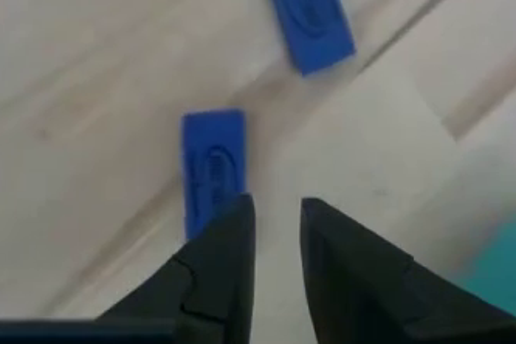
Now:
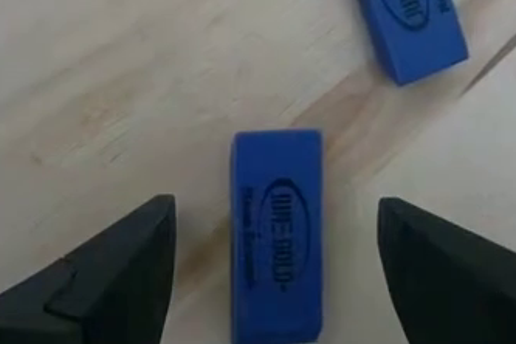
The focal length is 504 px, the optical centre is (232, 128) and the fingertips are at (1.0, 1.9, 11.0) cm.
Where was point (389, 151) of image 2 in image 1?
[299, 121]
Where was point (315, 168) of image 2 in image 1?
[240, 137]
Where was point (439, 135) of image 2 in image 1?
[336, 109]
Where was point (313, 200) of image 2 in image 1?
[239, 160]
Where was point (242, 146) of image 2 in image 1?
[188, 124]
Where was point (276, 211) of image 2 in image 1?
[213, 167]
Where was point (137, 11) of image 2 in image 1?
[109, 26]
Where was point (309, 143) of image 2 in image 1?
[235, 120]
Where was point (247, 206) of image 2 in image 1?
[192, 165]
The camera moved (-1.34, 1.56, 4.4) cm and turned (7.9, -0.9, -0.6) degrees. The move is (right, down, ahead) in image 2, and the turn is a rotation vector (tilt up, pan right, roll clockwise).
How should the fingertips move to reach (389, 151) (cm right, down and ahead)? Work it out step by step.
In image 1: (299, 121)
Lens distortion: small
Corrected for the turn = (299, 121) rotated by (-7.9, 0.9, 0.6) degrees = (307, 192)
Shift in x = 307 - 389 = -82 px
Pixels from centre = 307 - 232 = 75 px
Depth = (focal length × move right - pixels from centre × move ahead) / shift = (504 × (-1.34) - 75 × 4.4) / (-82) = (-675.36 - 330) / (-82) = -1005.36 / (-82) = 12.3 cm
Right of the camera = (x - centre x) × depth / focal length = (389 - 232) × 12.3 / 504 = 3.8 cm
Down from the camera = (y - centre y) × depth / focal length = (151 - 128) × 12.3 / 504 = 0.6 cm
From the fingertips = (right, down, depth) - fingertips = (3.8, 0.6, 12.3) - (1.0, 1.9, 11.0) = (2.8, -1.3, 1.3) cm
Would the fingertips close on that exact spot? no
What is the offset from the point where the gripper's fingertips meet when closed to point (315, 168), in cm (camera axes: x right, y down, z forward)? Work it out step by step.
In image 1: (240, 137)
Lens distortion: small
Corrected for the turn = (240, 137) rotated by (-7.9, 0.9, 0.6) degrees = (248, 207)
Shift in x = 248 - 315 = -67 px
Pixels from centre = 248 - 232 = 16 px
Depth = (focal length × move right - pixels from centre × move ahead) / shift = (504 × (-1.34) - 16 × 4.4) / (-67) = (-675.36 - 70.4) / (-67) = -745.76 / (-67) = 11.1 cm
Right of the camera = (x - centre x) × depth / focal length = (315 - 232) × 11.1 / 504 = 1.8 cm
Down from the camera = (y - centre y) × depth / focal length = (168 - 128) × 11.1 / 504 = 0.9 cm
From the fingertips = (right, down, depth) - fingertips = (1.8, 0.9, 11.1) - (1.0, 1.9, 11.0) = (0.8, -1.0, 0.1) cm
Would the fingertips close on that exact spot? yes
